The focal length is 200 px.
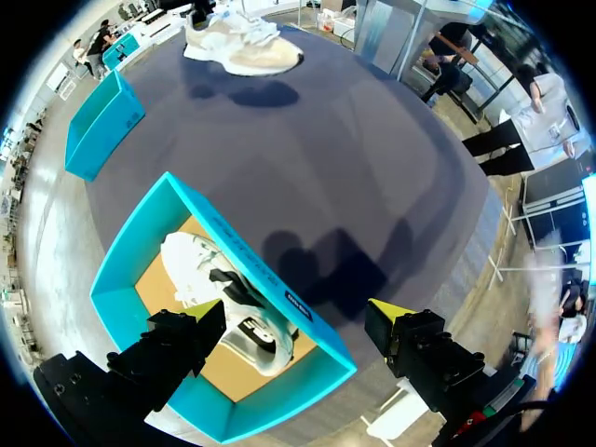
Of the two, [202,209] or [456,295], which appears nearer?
[202,209]

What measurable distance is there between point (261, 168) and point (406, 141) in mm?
354

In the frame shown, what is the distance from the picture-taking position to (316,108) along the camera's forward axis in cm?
40.1

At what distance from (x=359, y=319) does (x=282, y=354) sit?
0.589ft

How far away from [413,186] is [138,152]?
27.92 inches

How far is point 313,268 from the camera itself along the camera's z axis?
350 millimetres

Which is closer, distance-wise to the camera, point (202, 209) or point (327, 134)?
point (202, 209)

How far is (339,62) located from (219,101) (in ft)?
1.24

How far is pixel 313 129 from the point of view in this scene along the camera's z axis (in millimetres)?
392

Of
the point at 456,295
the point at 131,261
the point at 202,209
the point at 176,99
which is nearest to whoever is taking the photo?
the point at 202,209

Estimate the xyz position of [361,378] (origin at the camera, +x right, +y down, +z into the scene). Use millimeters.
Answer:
(141, 325, 316)

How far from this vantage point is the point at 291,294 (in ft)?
1.00

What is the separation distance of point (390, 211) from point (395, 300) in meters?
0.18

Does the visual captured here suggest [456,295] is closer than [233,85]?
Yes

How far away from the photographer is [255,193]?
1.208 feet

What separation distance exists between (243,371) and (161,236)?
31.4cm

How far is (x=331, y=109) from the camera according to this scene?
15.83 inches

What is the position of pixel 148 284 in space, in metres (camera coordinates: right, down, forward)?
(-0.325, 0.124, 0.330)

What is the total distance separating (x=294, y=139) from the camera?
387 millimetres

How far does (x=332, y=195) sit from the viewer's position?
0.37m

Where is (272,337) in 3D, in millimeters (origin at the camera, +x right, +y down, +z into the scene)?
(-39, 178, 284)

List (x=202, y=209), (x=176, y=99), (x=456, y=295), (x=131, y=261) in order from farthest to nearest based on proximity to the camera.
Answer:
(x=176, y=99), (x=456, y=295), (x=131, y=261), (x=202, y=209)

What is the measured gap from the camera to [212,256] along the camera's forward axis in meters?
0.29
